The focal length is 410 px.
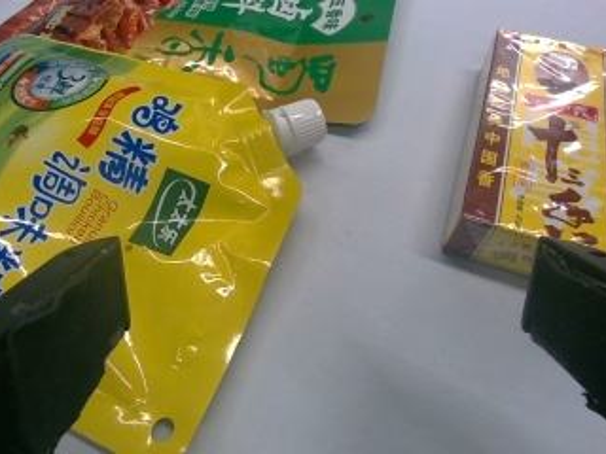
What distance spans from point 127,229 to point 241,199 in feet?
0.145

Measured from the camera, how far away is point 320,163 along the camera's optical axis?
18.5 centimetres

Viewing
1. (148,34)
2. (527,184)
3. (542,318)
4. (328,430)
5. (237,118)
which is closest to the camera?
(542,318)

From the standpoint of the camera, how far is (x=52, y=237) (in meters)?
0.148

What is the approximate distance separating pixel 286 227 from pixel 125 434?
85mm

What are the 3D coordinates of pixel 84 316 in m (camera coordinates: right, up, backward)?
(-0.039, -0.016, -0.071)

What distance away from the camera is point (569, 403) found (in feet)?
0.442

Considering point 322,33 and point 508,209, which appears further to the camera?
point 322,33

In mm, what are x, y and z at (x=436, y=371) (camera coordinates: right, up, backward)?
(45, -49, -139)

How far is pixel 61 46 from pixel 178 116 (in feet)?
0.310

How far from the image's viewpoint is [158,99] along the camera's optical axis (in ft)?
0.574

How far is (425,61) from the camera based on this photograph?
0.740 feet

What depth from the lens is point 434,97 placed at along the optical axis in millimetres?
210

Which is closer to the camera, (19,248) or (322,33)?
(19,248)

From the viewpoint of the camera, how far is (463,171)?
16.8cm

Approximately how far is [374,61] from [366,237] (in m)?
0.098

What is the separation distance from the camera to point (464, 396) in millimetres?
135
